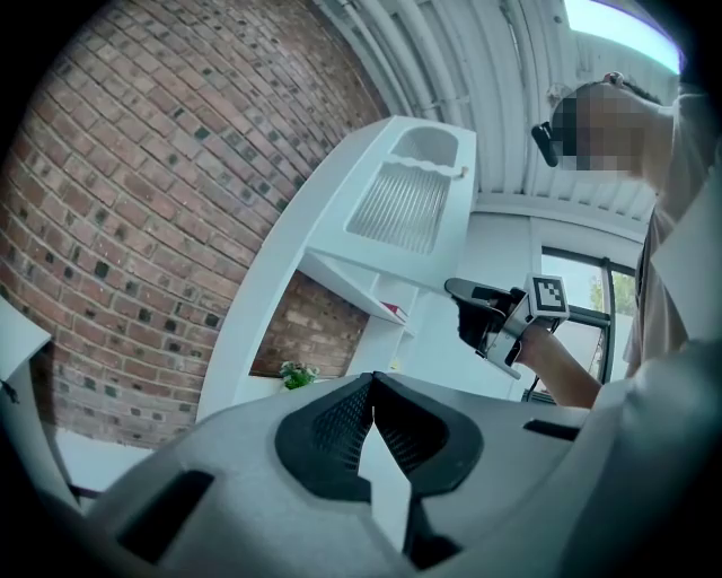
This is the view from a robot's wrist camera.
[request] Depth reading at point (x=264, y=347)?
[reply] The depth is 598 millimeters.
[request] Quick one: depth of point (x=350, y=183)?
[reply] That's 380 millimeters.
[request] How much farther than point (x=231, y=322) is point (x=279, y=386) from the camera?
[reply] by 195 millimeters
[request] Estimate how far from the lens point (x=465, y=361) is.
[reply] 1128 millimeters from the camera.
